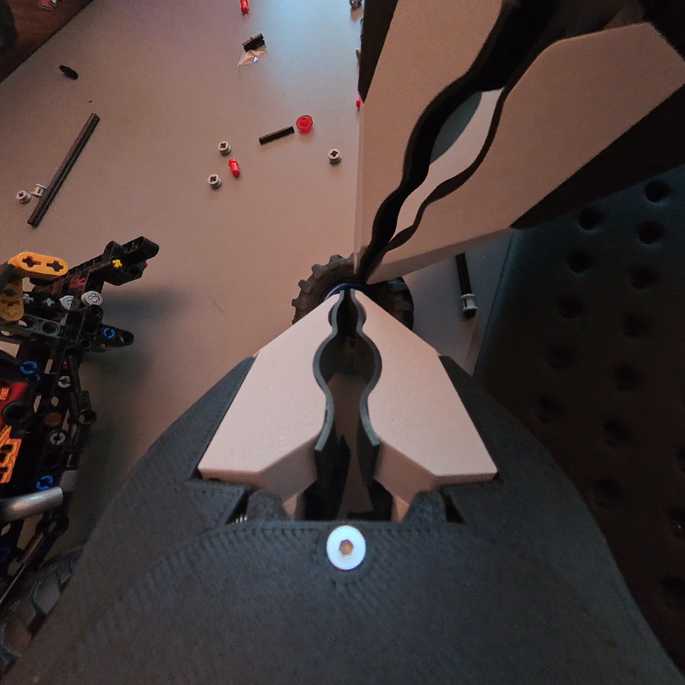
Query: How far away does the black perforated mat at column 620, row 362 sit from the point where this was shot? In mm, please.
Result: 119 millimeters
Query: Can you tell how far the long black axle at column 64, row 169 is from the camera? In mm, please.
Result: 219 millimeters
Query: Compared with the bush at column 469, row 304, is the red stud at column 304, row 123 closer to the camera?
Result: No
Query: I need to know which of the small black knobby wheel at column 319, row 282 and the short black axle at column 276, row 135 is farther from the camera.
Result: The short black axle
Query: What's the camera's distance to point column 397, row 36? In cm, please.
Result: 7.5 centimeters
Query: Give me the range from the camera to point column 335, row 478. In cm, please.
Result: 14.4 centimeters
